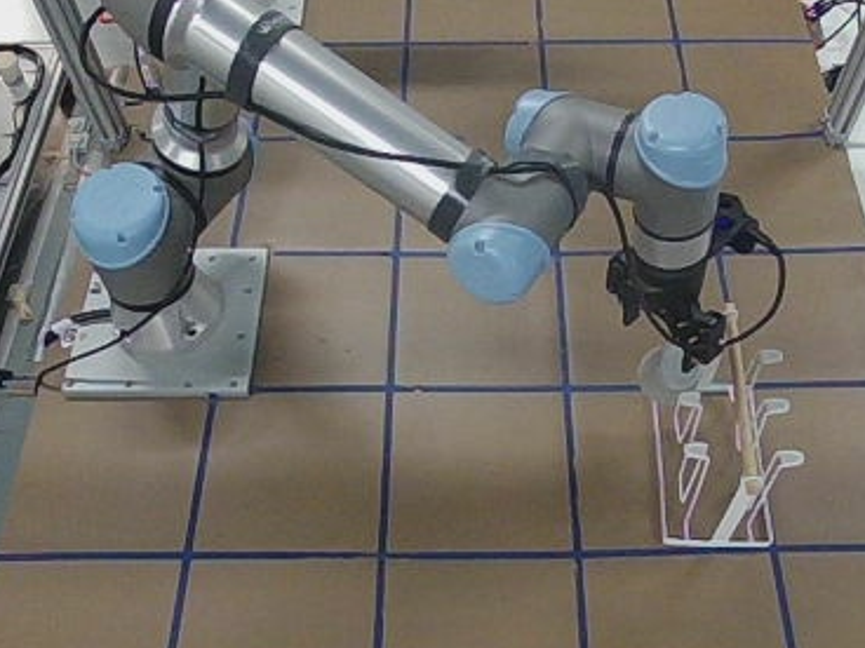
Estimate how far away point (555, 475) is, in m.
1.110
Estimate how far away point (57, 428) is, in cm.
114.7
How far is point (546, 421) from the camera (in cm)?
115.0
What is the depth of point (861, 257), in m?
1.282
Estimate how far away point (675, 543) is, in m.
1.062
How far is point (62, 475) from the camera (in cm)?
111.4
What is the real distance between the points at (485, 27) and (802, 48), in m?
0.558
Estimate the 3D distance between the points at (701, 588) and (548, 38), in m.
1.020
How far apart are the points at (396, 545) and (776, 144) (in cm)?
90.3
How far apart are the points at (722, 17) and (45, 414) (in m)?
1.318
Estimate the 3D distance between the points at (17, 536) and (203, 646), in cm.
28.4
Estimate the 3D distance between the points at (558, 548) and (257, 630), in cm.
37.0
